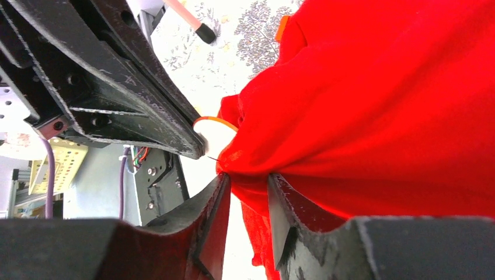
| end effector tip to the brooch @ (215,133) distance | 3 centimeters |
